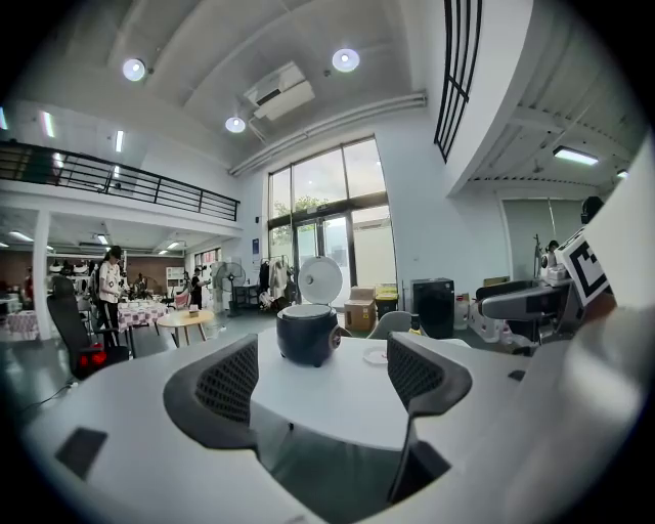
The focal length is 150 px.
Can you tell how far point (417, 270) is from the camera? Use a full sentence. Relative to the camera, point (417, 270) sits at a depth of 10.8 ft.
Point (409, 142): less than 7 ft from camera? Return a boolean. False
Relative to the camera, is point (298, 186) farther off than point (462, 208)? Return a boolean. True
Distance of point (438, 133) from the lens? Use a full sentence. The camera sees point (438, 133) at a depth of 8.7 ft.
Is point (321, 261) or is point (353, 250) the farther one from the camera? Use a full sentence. Between point (321, 261) and point (353, 250), the one lying at greater depth is point (353, 250).
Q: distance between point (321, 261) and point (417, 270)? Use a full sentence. The 3D distance between point (321, 261) and point (417, 270) comes to 10.4 ft.
